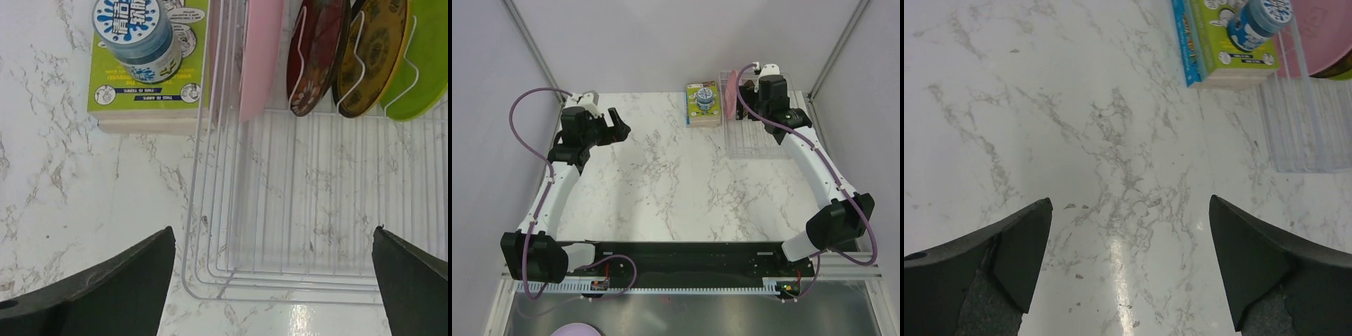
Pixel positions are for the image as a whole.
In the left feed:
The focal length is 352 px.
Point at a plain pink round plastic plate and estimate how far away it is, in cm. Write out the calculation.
Pixel: (265, 45)
Edges: (244, 45), (279, 49)
Size in pixels = sqrt((279 - 244)^2 + (49 - 45)^2) = 35 px
Real size ≈ 3.0 cm
Distance from the camera = focal length * real size / size in pixels = 352 * 3.0 / 35 = 30.2 cm
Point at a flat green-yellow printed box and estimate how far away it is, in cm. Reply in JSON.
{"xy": [113, 75], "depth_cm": 37.5}
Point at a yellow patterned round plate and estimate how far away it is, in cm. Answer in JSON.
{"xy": [375, 40], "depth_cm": 38.8}
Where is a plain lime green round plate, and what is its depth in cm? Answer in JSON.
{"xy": [433, 45], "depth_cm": 36.5}
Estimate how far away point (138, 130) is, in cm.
42.2
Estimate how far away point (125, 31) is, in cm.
30.9
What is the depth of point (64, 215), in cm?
41.4
